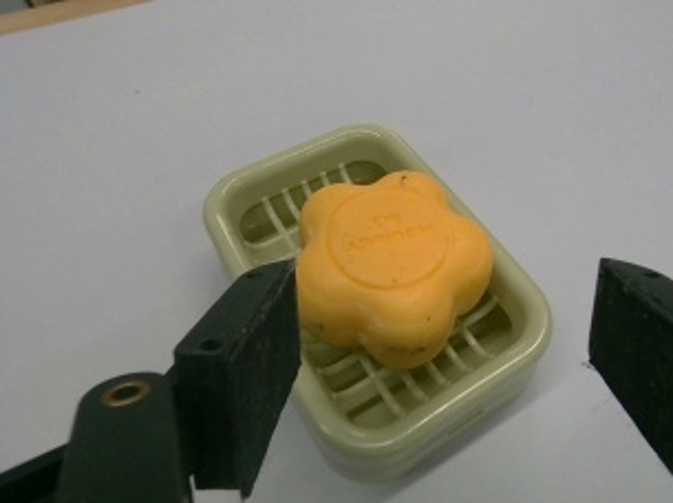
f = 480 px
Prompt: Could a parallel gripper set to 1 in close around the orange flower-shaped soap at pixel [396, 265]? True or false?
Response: False

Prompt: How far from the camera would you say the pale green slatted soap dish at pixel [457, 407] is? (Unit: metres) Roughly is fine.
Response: Approx. 0.14 m

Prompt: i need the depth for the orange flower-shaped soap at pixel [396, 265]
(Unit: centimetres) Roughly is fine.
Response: Approx. 14 cm

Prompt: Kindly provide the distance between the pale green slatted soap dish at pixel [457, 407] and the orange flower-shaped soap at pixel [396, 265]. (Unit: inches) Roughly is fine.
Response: Approx. 2 in

